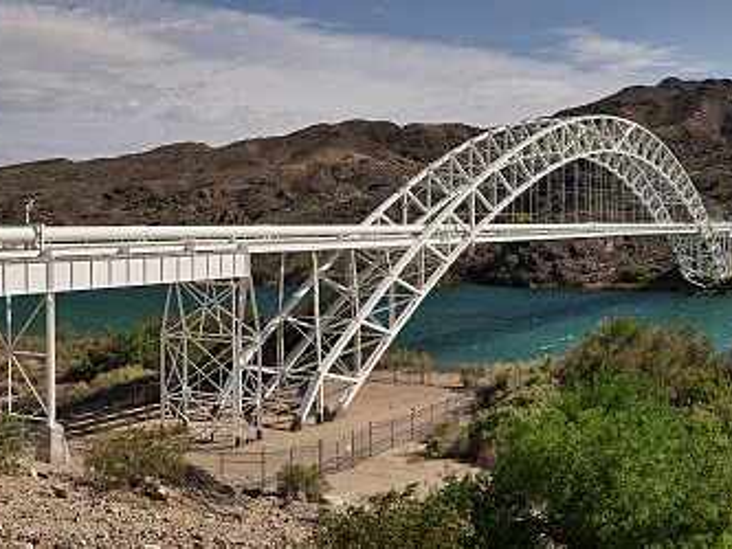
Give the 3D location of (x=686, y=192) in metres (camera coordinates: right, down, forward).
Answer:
(21.66, -5.57, 79.88)

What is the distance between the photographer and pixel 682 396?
2825 centimetres

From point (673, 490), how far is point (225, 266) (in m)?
14.0

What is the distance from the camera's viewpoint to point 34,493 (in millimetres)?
14824

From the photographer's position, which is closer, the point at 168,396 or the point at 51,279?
the point at 51,279

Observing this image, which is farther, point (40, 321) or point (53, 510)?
point (40, 321)

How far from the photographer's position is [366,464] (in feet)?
74.9

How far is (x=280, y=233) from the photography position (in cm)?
2744

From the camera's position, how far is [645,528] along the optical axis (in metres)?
12.2

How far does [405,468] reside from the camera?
73.9ft

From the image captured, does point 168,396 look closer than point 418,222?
Yes

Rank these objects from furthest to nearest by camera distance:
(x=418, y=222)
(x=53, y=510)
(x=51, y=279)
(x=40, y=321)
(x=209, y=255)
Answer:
(x=40, y=321) → (x=418, y=222) → (x=209, y=255) → (x=51, y=279) → (x=53, y=510)

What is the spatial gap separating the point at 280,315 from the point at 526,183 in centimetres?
1921

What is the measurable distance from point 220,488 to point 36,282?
181 inches

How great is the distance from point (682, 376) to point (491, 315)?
119ft

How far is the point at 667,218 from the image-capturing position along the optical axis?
7711 cm

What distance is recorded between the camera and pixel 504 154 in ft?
139

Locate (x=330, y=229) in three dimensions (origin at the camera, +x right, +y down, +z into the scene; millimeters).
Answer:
(-898, -1145, 29676)

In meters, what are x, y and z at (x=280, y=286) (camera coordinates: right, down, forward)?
(-2.05, 0.29, 27.83)

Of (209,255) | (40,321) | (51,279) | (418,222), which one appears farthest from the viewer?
(40,321)

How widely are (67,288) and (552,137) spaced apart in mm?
33342

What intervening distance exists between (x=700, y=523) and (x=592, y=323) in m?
48.2

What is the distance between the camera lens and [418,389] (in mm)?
33025
